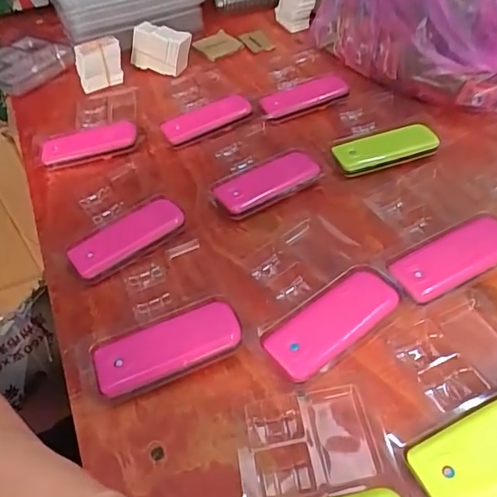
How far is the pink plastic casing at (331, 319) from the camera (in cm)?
37.0
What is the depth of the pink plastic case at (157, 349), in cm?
36.9
